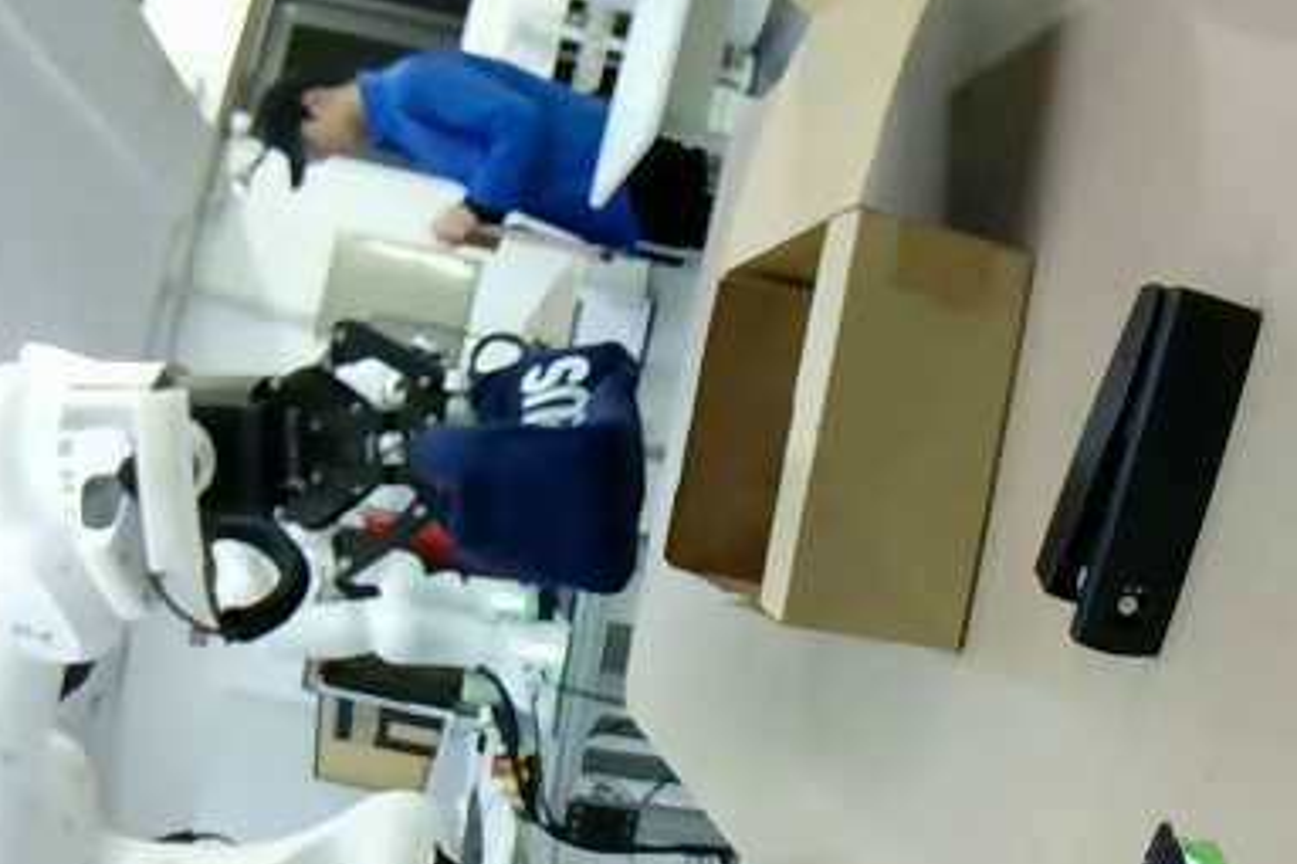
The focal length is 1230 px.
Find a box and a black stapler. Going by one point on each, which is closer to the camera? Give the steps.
Box: pixel (831, 503), depth ~ 51.7 cm
Black stapler: pixel (1132, 509), depth ~ 39.1 cm
Compare the depths: 39.1 < 51.7
Answer: black stapler
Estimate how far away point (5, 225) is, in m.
3.267
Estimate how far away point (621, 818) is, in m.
2.460
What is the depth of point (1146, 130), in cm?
46.2
